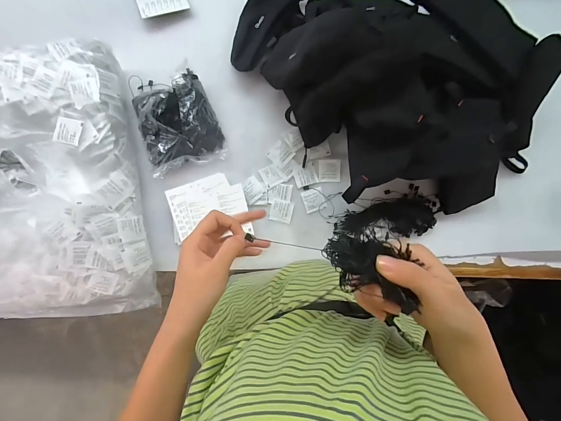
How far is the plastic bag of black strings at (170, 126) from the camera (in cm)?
51.8
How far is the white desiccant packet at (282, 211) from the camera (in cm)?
53.4
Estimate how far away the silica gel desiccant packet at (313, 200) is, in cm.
53.4
